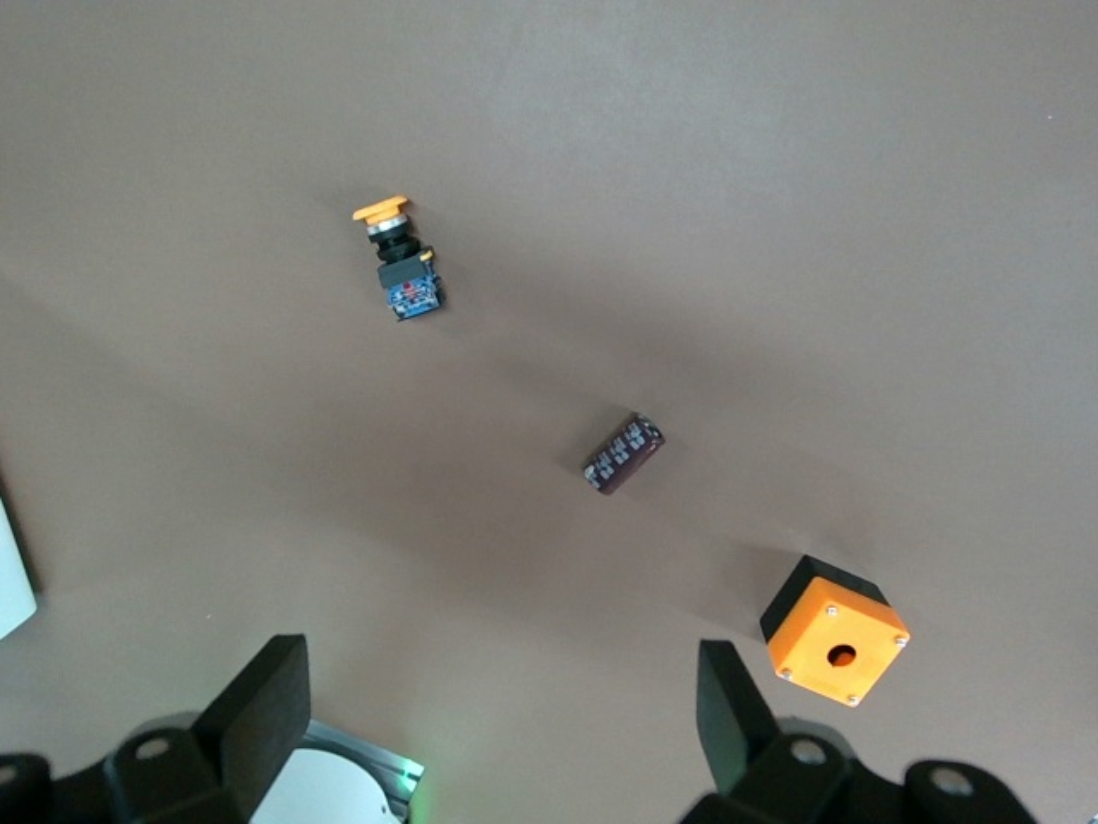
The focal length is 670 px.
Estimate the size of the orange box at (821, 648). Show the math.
Real size ≈ 10.0 cm
Edges: (796, 684), (867, 583)
Size in the image = √((867 - 796)² + (684 - 583)²) = 123 px
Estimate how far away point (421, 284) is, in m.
0.460
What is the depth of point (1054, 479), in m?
0.506
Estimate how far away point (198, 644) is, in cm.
62.2
